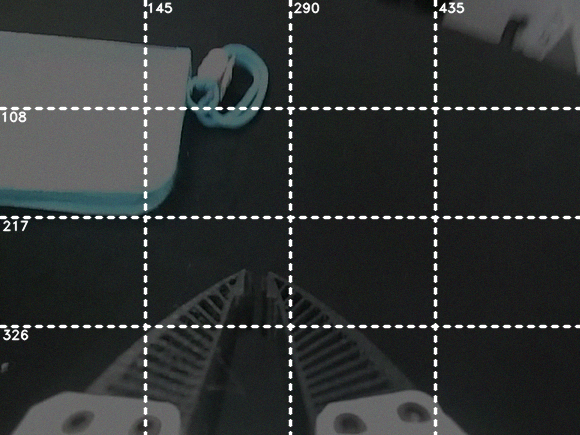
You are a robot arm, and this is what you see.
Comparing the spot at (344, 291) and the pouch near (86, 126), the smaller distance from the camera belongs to the spot at (344, 291).
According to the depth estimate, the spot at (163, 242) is 24.5 centimetres from the camera.
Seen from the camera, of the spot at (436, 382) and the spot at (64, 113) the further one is the spot at (64, 113).
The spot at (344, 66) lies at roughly 35.0 centimetres from the camera.
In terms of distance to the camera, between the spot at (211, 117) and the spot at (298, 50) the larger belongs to the spot at (298, 50).
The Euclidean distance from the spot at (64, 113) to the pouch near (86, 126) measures 2.0 centimetres.
